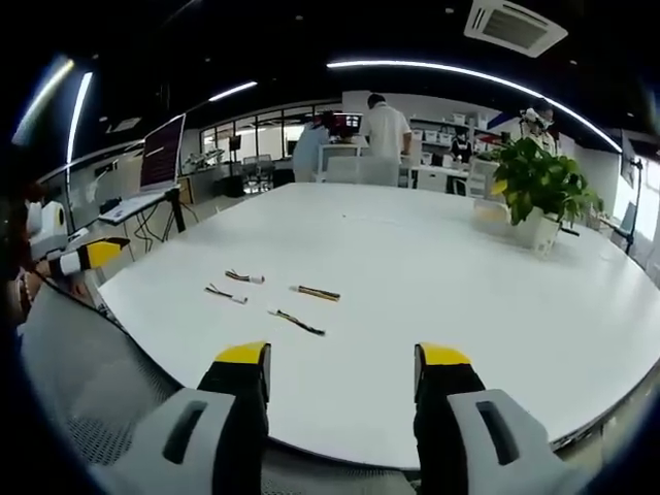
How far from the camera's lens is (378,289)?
13.35 inches

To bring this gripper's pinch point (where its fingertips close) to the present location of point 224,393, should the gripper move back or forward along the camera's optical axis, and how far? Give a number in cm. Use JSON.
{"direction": "back", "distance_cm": 6.9}

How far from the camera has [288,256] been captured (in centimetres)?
44.2

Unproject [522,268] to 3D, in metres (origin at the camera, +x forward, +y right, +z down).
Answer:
(0.372, 0.429, 0.039)

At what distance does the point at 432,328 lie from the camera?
0.258 meters

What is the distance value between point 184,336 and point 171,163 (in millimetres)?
587

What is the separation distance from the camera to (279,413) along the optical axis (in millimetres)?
161

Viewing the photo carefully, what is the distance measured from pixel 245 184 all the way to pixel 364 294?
5643mm

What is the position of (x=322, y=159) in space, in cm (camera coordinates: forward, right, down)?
(219.0, -16.9, -99.3)

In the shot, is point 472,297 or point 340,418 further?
point 472,297

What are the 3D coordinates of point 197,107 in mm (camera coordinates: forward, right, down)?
(3917, -3723, -3821)

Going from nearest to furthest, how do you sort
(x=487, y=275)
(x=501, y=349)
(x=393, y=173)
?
(x=501, y=349) → (x=487, y=275) → (x=393, y=173)

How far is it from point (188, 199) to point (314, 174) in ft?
11.814

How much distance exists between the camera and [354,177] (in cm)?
126.1

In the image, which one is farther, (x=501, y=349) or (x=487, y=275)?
(x=487, y=275)

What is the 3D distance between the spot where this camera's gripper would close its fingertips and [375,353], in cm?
12.4

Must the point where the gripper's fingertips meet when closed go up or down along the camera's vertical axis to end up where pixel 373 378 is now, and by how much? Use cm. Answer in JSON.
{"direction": "down", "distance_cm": 7.8}

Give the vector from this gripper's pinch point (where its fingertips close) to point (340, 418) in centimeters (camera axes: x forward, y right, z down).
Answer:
(3.2, -0.9, 9.9)

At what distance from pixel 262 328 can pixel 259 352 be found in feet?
0.625

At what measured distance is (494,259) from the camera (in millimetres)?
413

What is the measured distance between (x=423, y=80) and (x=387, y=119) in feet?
11.082

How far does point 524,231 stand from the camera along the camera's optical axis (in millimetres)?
452

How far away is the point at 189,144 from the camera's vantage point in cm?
488.8

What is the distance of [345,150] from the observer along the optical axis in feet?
7.183

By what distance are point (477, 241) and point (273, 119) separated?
21.219ft

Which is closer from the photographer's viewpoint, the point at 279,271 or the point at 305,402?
the point at 305,402

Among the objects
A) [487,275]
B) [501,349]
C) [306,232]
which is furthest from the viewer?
[306,232]
